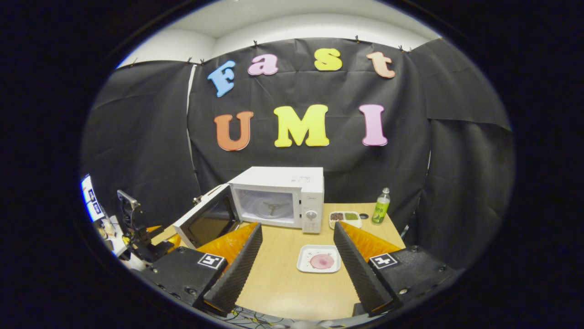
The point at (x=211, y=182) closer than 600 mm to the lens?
nope
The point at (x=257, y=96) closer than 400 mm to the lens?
nope
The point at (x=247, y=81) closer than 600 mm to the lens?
nope
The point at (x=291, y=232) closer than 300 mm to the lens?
nope
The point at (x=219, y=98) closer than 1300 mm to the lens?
yep
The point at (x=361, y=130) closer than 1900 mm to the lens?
yep
